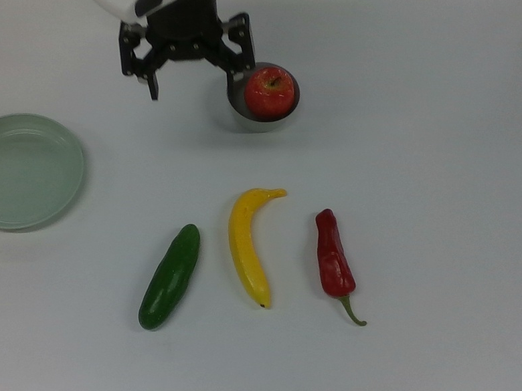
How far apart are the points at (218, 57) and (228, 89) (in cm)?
5.6
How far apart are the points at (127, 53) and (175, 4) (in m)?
0.11
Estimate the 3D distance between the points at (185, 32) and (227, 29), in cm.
5.7
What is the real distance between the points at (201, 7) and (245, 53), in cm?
8.9
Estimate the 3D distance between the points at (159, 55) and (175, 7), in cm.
8.5
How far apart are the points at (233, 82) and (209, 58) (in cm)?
5.6
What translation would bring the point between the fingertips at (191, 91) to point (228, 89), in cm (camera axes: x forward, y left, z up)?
-2.1, -4.3, -0.1
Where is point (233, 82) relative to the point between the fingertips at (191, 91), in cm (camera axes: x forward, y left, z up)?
-2.4, -4.9, 0.6
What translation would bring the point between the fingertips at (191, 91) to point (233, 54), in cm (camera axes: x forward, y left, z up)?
-4.3, -4.8, 3.4
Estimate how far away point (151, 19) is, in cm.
60.0
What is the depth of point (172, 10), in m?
0.58
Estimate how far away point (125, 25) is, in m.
0.64
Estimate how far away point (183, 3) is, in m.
0.57
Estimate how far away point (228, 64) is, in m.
0.67
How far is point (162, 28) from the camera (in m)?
0.60
